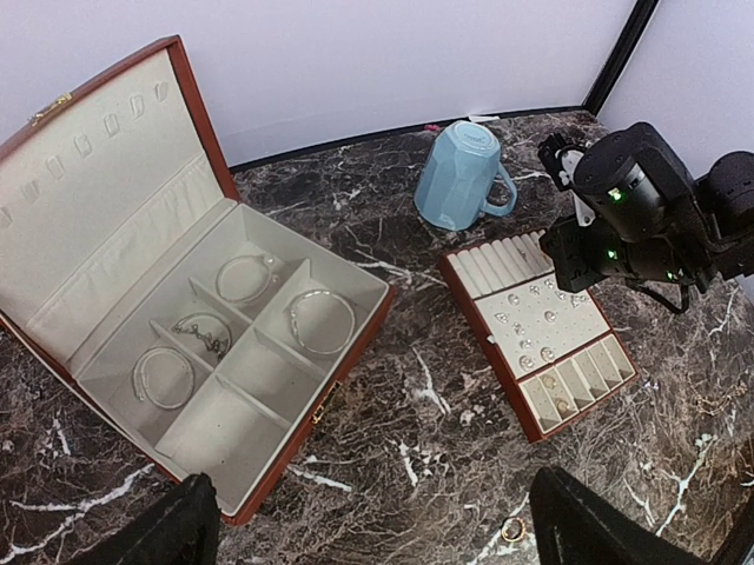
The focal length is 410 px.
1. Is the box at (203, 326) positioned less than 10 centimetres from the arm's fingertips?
No.
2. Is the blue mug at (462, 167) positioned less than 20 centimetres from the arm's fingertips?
No.
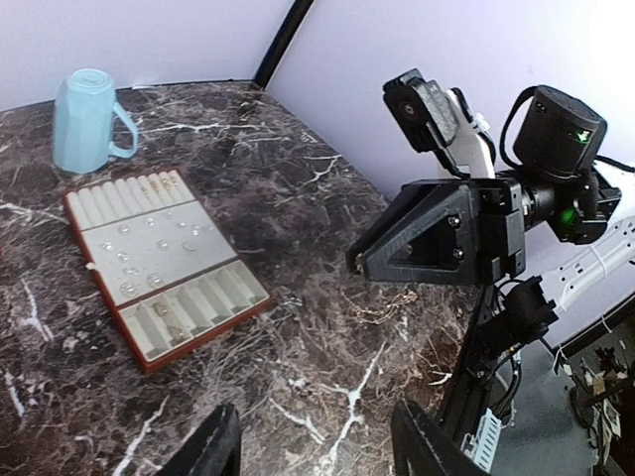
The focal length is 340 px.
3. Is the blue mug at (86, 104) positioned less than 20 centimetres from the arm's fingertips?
No.
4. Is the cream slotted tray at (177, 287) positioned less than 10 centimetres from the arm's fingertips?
No.
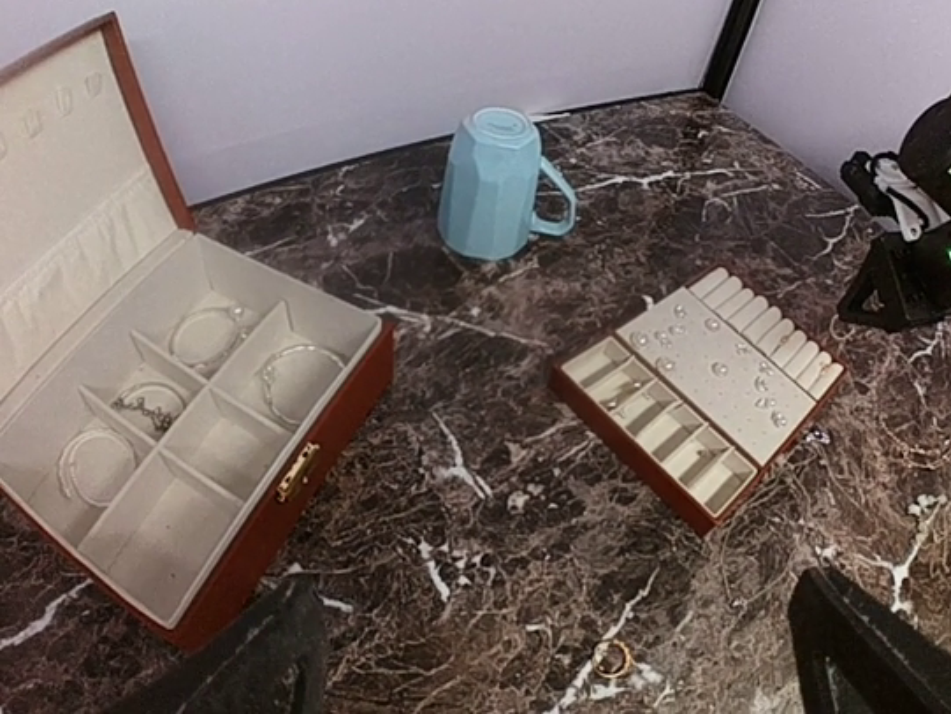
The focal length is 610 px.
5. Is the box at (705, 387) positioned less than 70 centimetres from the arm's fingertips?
Yes.
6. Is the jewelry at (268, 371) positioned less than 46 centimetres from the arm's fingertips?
Yes.
